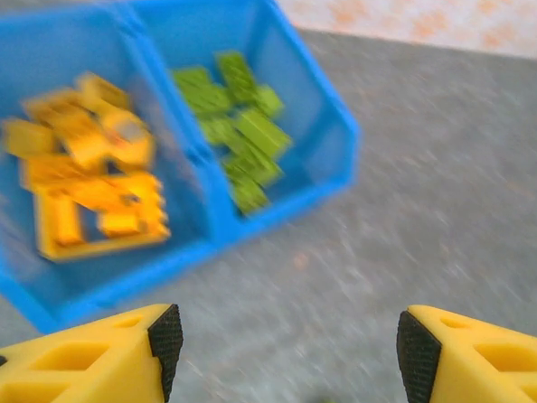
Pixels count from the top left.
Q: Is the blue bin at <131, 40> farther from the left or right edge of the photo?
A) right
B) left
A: A) right
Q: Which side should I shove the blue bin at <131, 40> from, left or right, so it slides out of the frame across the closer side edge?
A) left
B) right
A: B) right
